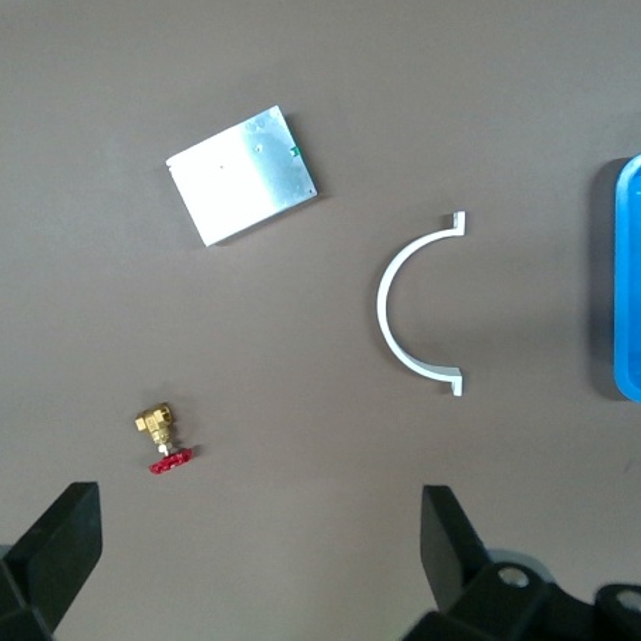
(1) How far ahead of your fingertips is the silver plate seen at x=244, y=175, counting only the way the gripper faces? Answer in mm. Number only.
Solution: 415
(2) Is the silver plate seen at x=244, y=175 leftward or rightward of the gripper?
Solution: left
